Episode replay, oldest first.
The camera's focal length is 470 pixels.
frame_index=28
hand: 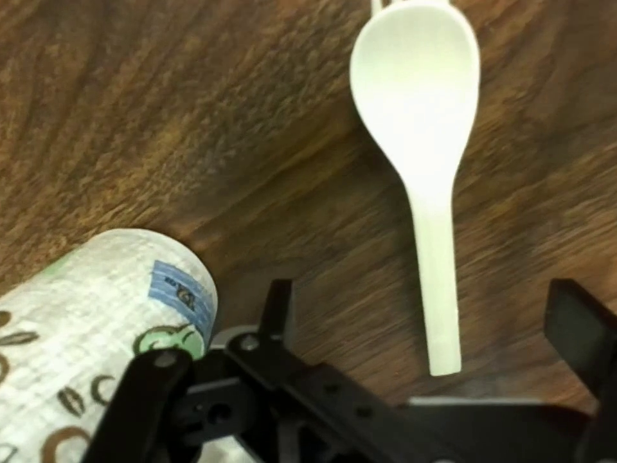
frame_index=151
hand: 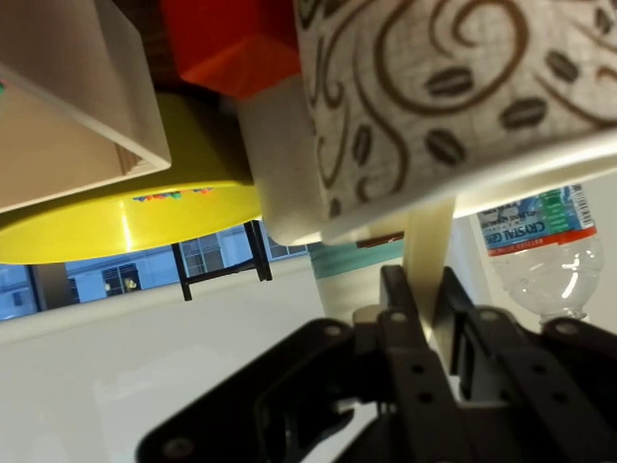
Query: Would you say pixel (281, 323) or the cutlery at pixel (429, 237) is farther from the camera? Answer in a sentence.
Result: Pixel (281, 323), it's more distant.
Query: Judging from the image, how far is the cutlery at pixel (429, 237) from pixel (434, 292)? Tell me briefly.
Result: Approximately 20 mm.
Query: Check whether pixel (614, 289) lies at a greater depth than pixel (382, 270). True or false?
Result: True
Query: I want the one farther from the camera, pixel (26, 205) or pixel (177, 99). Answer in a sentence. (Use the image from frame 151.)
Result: I'd go with pixel (177, 99).
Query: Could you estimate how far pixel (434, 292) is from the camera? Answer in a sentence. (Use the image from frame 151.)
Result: The camera is 150 mm from pixel (434, 292).
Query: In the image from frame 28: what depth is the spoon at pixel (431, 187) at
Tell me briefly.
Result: 151 mm from the camera.
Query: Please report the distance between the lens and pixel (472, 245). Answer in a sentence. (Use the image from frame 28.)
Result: Pixel (472, 245) sits about 185 mm away.
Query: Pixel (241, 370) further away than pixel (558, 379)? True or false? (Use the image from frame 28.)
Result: False
